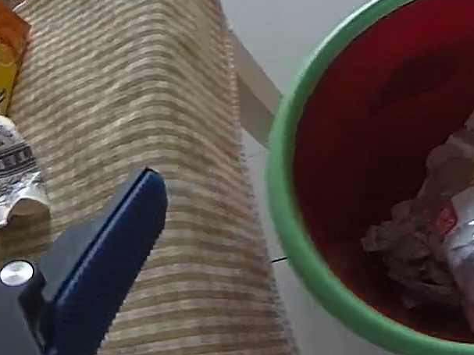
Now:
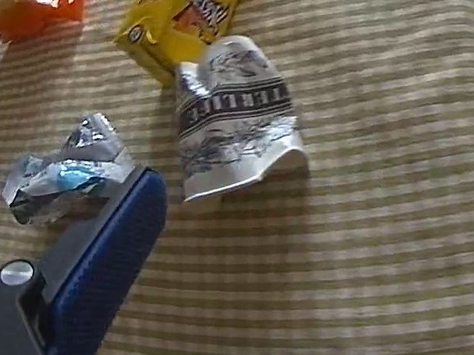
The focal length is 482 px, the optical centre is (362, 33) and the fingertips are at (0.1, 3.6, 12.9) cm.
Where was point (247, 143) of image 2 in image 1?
out of view
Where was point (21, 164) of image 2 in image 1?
out of view
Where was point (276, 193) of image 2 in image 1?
[34, 234]
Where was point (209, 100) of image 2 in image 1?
out of view
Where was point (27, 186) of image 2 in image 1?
out of view
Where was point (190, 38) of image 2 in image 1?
out of view
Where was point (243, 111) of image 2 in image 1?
out of view
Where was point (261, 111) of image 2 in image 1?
[10, 171]
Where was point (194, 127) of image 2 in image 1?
out of view
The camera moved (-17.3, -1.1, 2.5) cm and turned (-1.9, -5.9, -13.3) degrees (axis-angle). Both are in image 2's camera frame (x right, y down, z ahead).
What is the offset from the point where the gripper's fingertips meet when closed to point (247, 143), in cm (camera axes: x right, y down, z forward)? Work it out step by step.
Same point in image 1: out of view, so can't triangulate
Depth ≈ 23.7 cm
Right of the camera ≈ -5.9 cm
Down from the camera ≈ 5.6 cm
From the fingertips = (right, down, depth) - fingertips = (-5.9, 5.6, 23.7) - (0.1, 3.6, 12.9) = (-6.0, 2.0, 10.8) cm
Would the fingertips close on that exact spot? no
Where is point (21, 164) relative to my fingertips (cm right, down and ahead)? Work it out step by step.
Same point in image 1: out of view, so can't triangulate
Depth ≈ 25.3 cm
Right of the camera ≈ -22.7 cm
Down from the camera ≈ 8.7 cm
From the fingertips = (right, down, depth) - fingertips = (-22.7, 8.7, 25.3) - (0.1, 3.6, 12.9) = (-22.8, 5.1, 12.4) cm
Would the fingertips close on that exact spot? no
